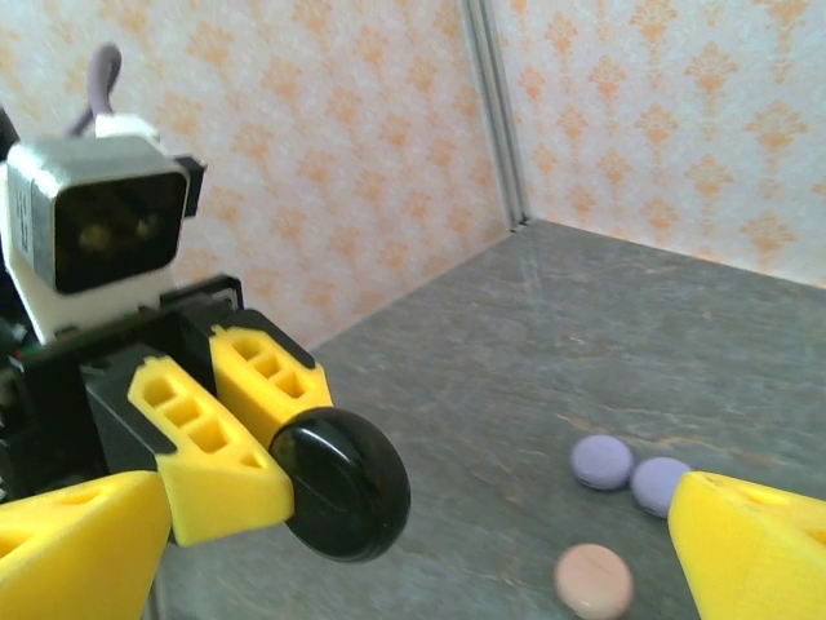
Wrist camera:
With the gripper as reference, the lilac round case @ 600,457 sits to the right.
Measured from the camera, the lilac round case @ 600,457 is 415 millimetres away.
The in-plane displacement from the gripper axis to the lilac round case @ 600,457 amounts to 150 millimetres right and 222 millimetres down.
